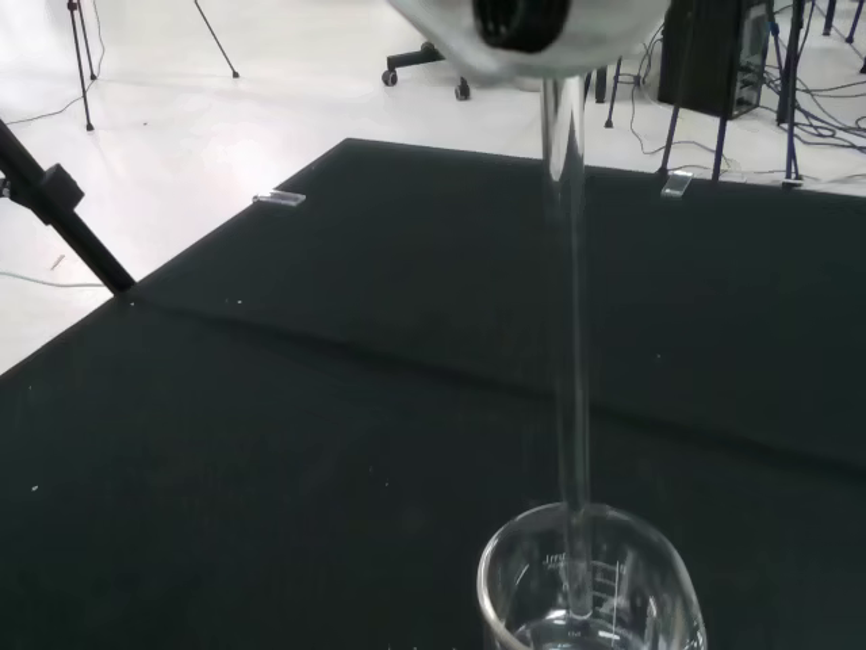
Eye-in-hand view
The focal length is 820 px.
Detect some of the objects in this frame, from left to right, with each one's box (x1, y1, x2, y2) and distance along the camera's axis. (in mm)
1. black office chair: [382, 42, 471, 102]; 3244 mm
2. clear glass beaker: [478, 504, 706, 650]; 294 mm
3. black computer tower: [659, 0, 769, 118]; 2555 mm

